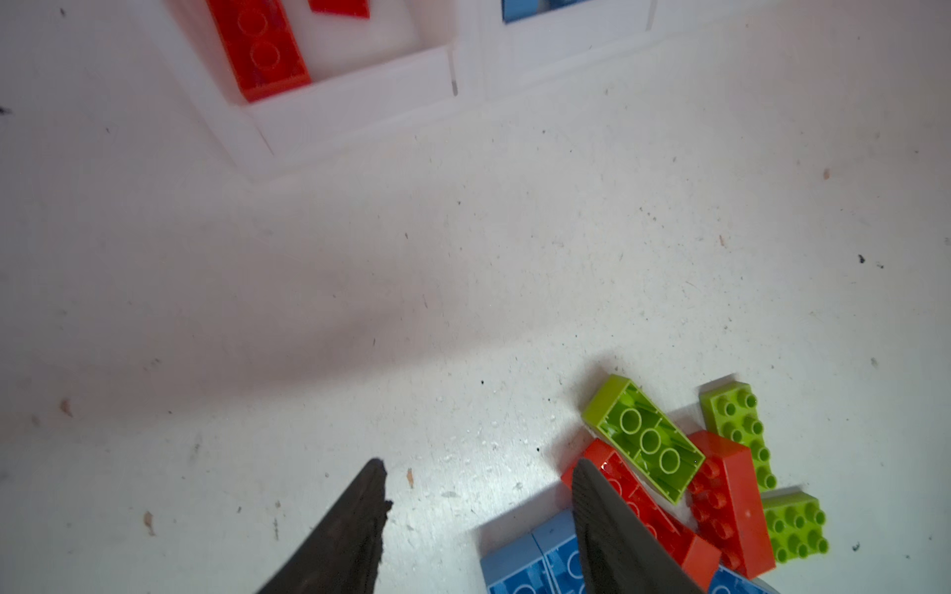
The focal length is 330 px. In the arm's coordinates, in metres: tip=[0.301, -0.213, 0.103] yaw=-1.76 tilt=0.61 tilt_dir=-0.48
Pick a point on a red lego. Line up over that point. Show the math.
Red lego: pixel (731, 504)
Where the gripper would land: (441, 408)
Error right in the image ≈ 0.155 m
Error up in the image ≈ -0.050 m
Image right, in the arm's axes = (cos(yaw), sin(yaw)) = (cos(-1.76), sin(-1.76)) = (-0.188, -0.982)
Image up, in the arm's axes = (-sin(yaw), cos(yaw)) = (0.982, -0.188)
Move = error right × image right + error up × image up = 0.155 × (-0.188, -0.982) + (-0.050) × (0.982, -0.188) = (-0.078, -0.143) m
Goal = tip + move = (0.301, -0.213) + (-0.078, -0.143) = (0.223, -0.356) m
Length of the move = √((-0.078)² + (-0.143)²) = 0.163 m
Already lined up (within 0.02 m)? 0.163 ≥ 0.02, so no
